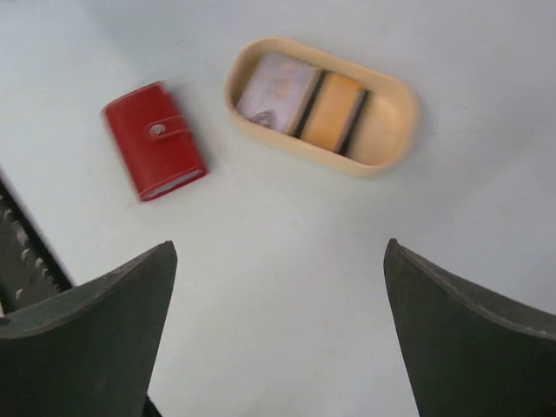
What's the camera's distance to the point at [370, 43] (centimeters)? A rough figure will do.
It's roughly 43 cm from the lens.
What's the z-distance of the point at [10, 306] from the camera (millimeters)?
360 mm or so.
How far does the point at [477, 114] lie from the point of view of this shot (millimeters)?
The depth is 418 mm.
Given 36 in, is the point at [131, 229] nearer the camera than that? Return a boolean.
true
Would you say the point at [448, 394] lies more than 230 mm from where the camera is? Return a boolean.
false
